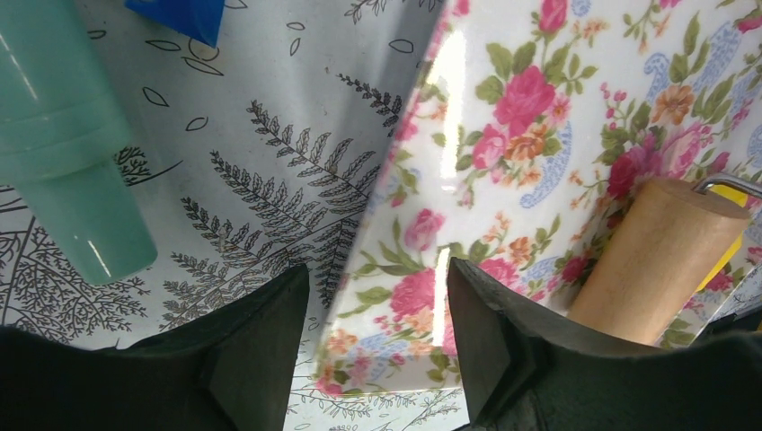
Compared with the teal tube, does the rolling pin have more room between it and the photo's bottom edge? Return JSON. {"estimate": "no"}
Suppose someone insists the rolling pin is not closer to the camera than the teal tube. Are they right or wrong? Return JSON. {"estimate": "right"}
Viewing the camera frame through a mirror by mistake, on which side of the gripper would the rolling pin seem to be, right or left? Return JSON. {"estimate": "left"}
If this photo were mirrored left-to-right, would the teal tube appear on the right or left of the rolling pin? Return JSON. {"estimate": "right"}
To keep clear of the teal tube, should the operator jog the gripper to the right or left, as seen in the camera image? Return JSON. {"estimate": "right"}
